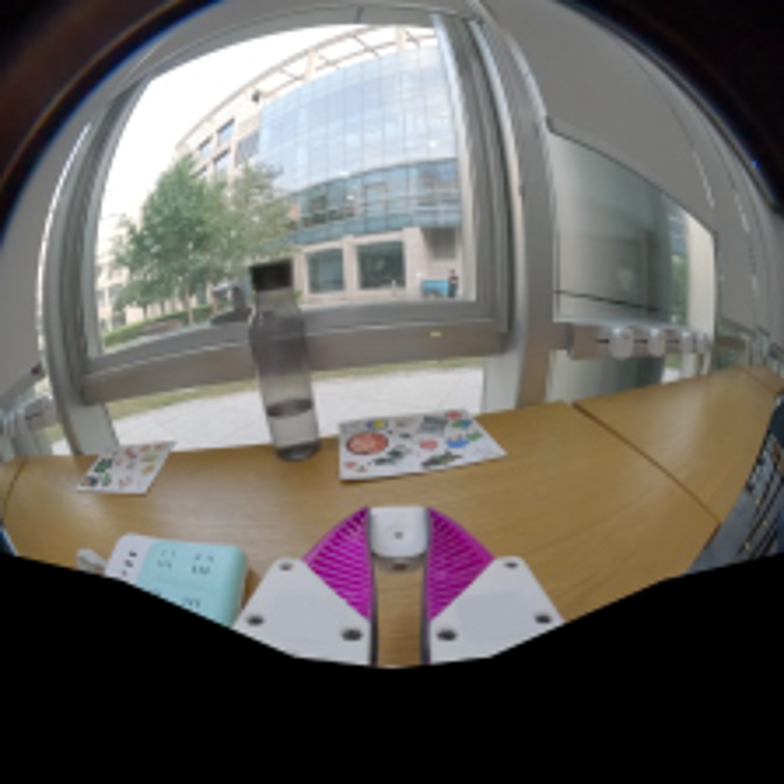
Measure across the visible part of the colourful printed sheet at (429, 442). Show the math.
Physical size ≈ 20.2 cm
Edge pixels: (341, 452), (488, 436)
Size in the image = √((488 - 341)² + (452 - 436)²) = 148 px
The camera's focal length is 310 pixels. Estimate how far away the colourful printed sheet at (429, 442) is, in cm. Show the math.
Depth = focal length × physical size / size in the image = 310 × 20.2 / 148 = 42.3 cm
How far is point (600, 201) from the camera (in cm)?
86.2
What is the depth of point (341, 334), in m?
0.45
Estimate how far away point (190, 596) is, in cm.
14.8
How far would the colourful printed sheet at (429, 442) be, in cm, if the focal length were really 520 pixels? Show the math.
Depth = focal length × physical size / size in the image = 520 × 20.2 / 148 = 71.0 cm
